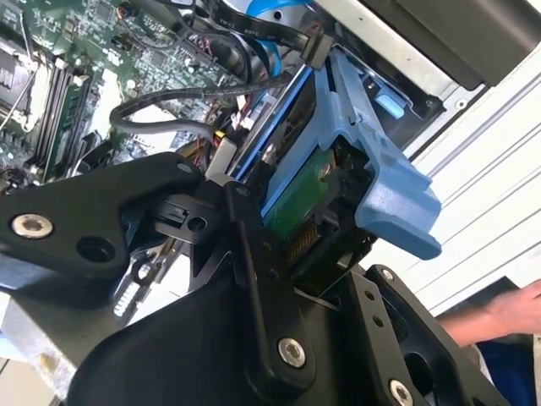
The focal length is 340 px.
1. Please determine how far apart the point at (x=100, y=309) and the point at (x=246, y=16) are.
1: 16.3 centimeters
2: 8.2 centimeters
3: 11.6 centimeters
3
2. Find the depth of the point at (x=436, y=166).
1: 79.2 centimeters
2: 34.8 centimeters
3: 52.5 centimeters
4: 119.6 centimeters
2
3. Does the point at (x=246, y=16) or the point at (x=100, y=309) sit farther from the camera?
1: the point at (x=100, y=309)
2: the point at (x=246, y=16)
2
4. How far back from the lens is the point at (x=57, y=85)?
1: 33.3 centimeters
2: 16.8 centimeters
1
